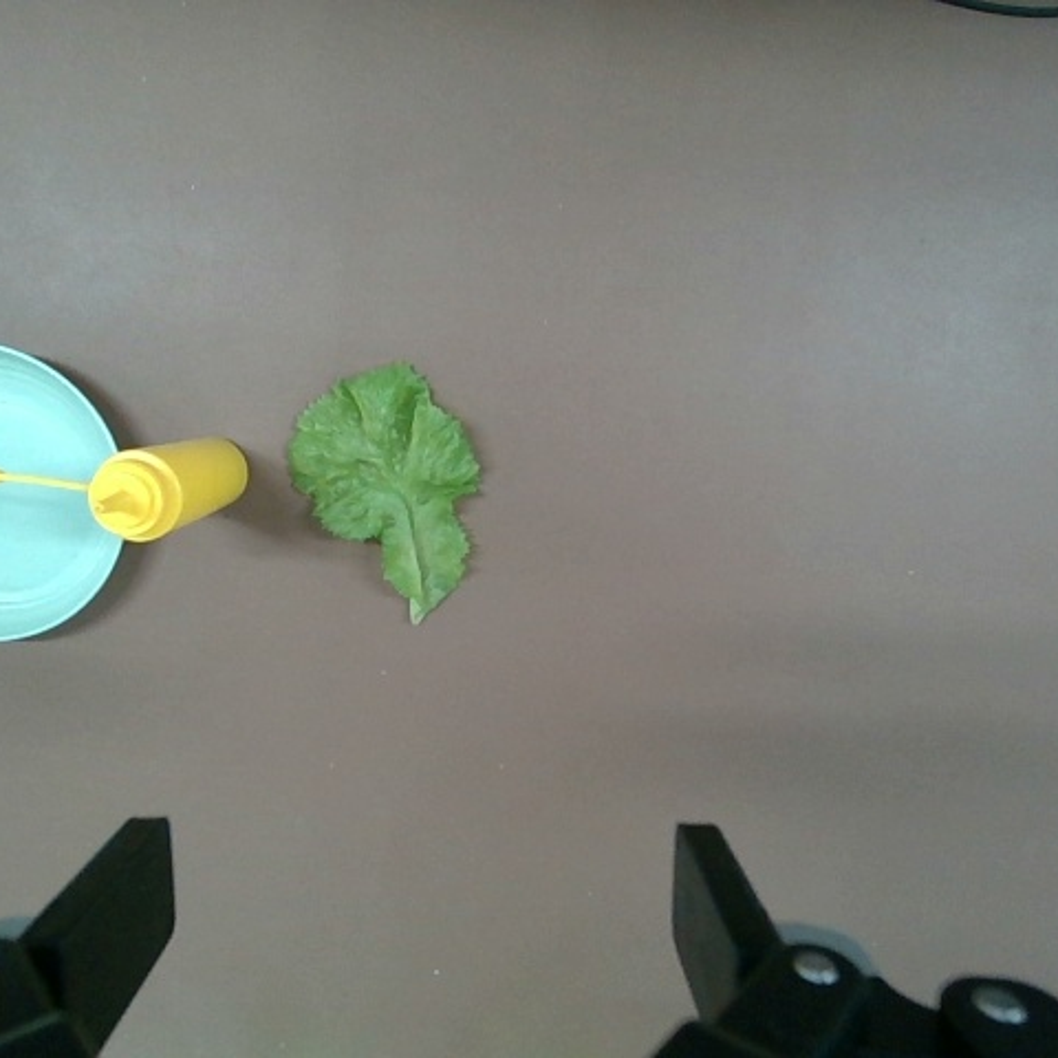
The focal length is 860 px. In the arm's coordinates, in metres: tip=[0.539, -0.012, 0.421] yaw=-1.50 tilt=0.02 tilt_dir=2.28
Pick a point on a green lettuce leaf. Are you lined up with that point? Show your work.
Green lettuce leaf: pixel (382, 461)
Where the gripper would land: (475, 542)
Gap right in the picture ≈ -0.060 m
Gap up in the picture ≈ 0.056 m
Picture right, in the arm's axes = (cos(yaw), sin(yaw)) = (cos(-1.50), sin(-1.50)) = (0.071, -0.997)
Picture up, in the arm's axes = (-sin(yaw), cos(yaw)) = (0.997, 0.071)
Move = gap right * picture right + gap up * picture up = -0.060 * (0.071, -0.997) + 0.056 * (0.997, 0.071) = (0.052, 0.064) m
Target = tip + move = (0.539, -0.012) + (0.052, 0.064) = (0.591, 0.052) m
Distance to move = sqrt(0.052^2 + 0.064^2) = 0.082 m
Lined up (within 0.02 m)? 0.082 >= 0.02, so no
